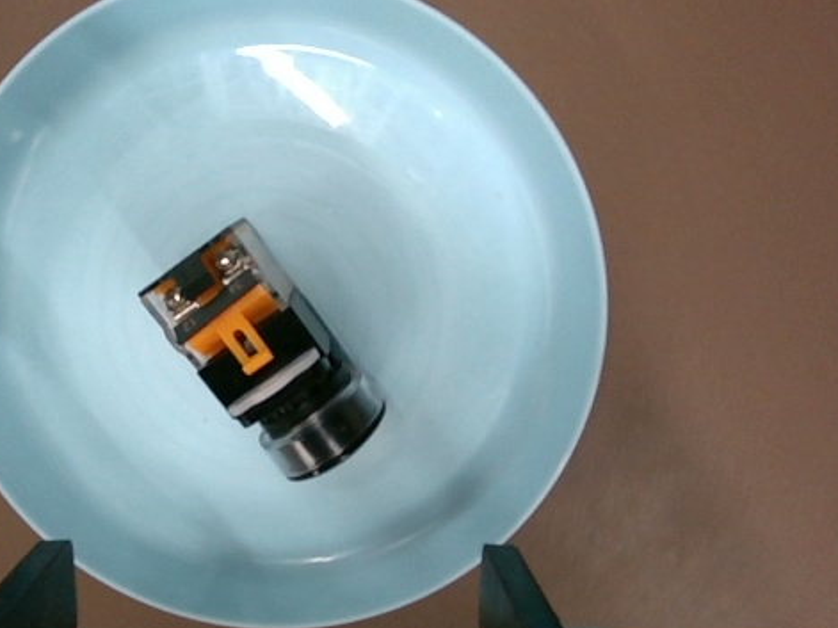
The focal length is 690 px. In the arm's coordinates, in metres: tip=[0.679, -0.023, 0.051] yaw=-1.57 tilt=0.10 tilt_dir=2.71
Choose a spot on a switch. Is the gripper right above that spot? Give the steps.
Switch: pixel (262, 354)
Going straight down, the gripper lands at: (294, 492)
Error right in the image ≈ -0.004 m
Error up in the image ≈ 0.051 m
Image right, in the arm's axes = (cos(yaw), sin(yaw)) = (cos(-1.57), sin(-1.57)) = (0.001, -1.000)
Image up, in the arm's axes = (-sin(yaw), cos(yaw)) = (1.000, 0.001)
Move = error right * image right + error up * image up = -0.004 * (0.001, -1.000) + 0.051 * (1.000, 0.001) = (0.051, 0.004) m
Target = tip + move = (0.679, -0.023) + (0.051, 0.004) = (0.730, -0.019) m
Distance to move = sqrt(0.051^2 + 0.004^2) = 0.051 m
Lined up (within 0.02 m)? 0.051 >= 0.02, so no
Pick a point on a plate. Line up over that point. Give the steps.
Plate: pixel (15, 244)
Going straight down, the gripper lands at: (294, 492)
Error right in the image ≈ -0.079 m
Error up in the image ≈ 0.078 m
Image right, in the arm's axes = (cos(yaw), sin(yaw)) = (cos(-1.57), sin(-1.57)) = (0.001, -1.000)
Image up, in the arm's axes = (-sin(yaw), cos(yaw)) = (1.000, 0.001)
Move = error right * image right + error up * image up = -0.079 * (0.001, -1.000) + 0.078 * (1.000, 0.001) = (0.078, 0.079) m
Target = tip + move = (0.679, -0.023) + (0.078, 0.079) = (0.757, 0.056) m
Distance to move = sqrt(0.078^2 + 0.079^2) = 0.111 m
Lined up to begin with (within 0.02 m)? 0.111 >= 0.02, so no
